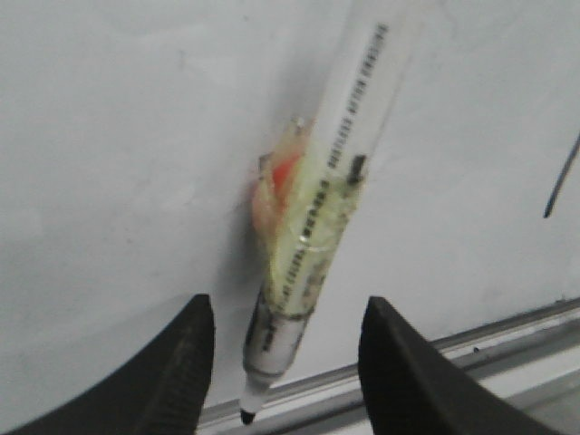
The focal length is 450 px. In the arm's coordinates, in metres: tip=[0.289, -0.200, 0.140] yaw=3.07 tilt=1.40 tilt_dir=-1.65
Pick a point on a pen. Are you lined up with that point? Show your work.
Pen: at (313, 176)
Spot straight below the gripper: (289, 326)
Offset right in the picture ~ 0.002 m
Offset up in the picture ~ 0.002 m
Picture right, in the arm's axes = (cos(yaw), sin(yaw)) = (cos(3.07), sin(3.07)) = (-0.997, 0.072)
Picture up, in the arm's axes = (-sin(yaw), cos(yaw)) = (-0.072, -0.997)
Move = offset right * picture right + offset up * picture up = 0.002 * (-0.997, 0.072) + 0.002 * (-0.072, -0.997) = (-0.002, -0.002) m
Goal = tip + move = (0.289, -0.200) + (-0.002, -0.002) = (0.287, -0.202) m
Distance to move = sqrt((-0.002)**2 + (-0.002)**2) = 0.003 m
Lined up (within 0.02 m)? 0.003 < 0.02, so yes
